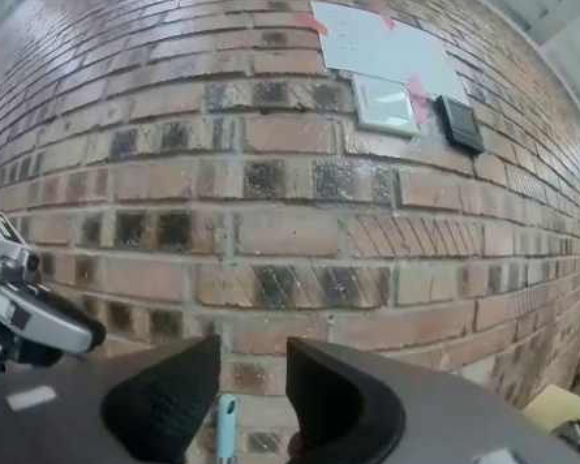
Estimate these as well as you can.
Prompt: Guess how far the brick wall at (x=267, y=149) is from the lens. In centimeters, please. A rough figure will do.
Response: 23 cm

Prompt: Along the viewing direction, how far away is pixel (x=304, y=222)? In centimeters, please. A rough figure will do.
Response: 23 cm

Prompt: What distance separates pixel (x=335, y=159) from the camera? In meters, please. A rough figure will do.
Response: 0.24 m

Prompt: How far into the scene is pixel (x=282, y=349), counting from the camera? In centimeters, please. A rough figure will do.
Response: 21 cm

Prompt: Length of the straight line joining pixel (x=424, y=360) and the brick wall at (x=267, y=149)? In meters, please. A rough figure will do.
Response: 0.36 m

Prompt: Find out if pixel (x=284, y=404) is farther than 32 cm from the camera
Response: no

